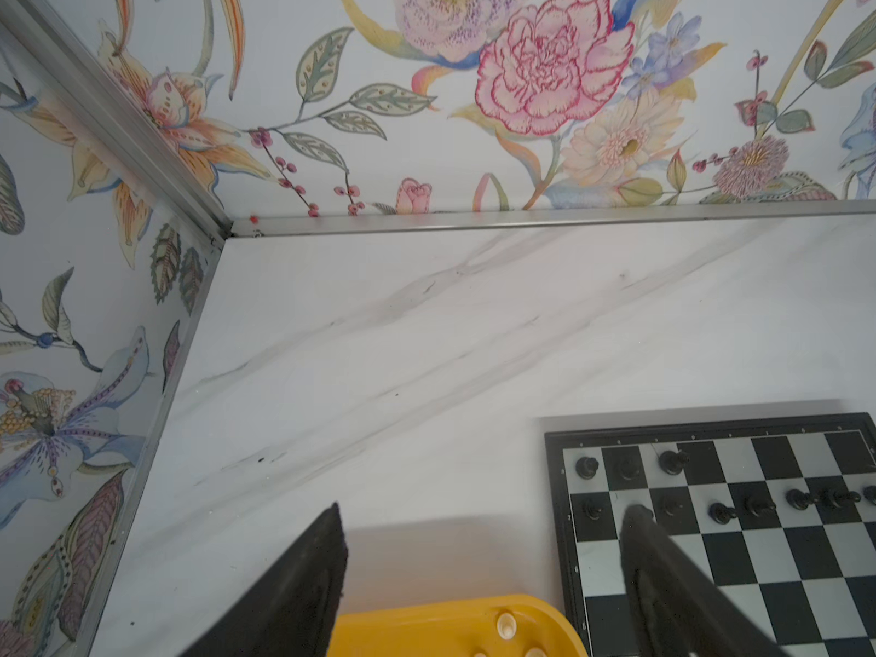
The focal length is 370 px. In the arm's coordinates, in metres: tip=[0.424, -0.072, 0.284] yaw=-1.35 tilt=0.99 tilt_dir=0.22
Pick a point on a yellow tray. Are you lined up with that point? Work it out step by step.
Yellow tray: at (447, 628)
Going straight down, the gripper lands at: (481, 542)
Gap right in the image ≈ -0.028 m
Gap up in the image ≈ -0.056 m
Image right, in the arm's axes = (cos(yaw), sin(yaw)) = (cos(-1.35), sin(-1.35)) = (0.219, -0.976)
Image up, in the arm's axes = (-sin(yaw), cos(yaw)) = (0.976, 0.219)
Move = gap right * image right + gap up * image up = -0.028 * (0.219, -0.976) + (-0.056) * (0.976, 0.219) = (-0.061, 0.015) m
Goal = tip + move = (0.424, -0.072) + (-0.061, 0.015) = (0.363, -0.057) m
Distance to move = sqrt((-0.061)^2 + 0.015^2) = 0.063 m
Lined up (within 0.02 m)? 0.063 >= 0.02, so no
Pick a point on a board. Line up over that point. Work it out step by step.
Board: at (841, 582)
Going straight down, the gripper lands at: (481, 542)
Gap right in the image ≈ 0.291 m
Gap up in the image ≈ -0.031 m
Image right, in the arm's axes = (cos(yaw), sin(yaw)) = (cos(-1.35), sin(-1.35)) = (0.219, -0.976)
Image up, in the arm's axes = (-sin(yaw), cos(yaw)) = (0.976, 0.219)
Move = gap right * image right + gap up * image up = 0.291 * (0.219, -0.976) + (-0.031) * (0.976, 0.219) = (0.033, -0.291) m
Goal = tip + move = (0.424, -0.072) + (0.033, -0.291) = (0.457, -0.363) m
Distance to move = sqrt(0.033^2 + (-0.291)^2) = 0.293 m
Lined up to begin with (within 0.02 m)? 0.293 >= 0.02, so no
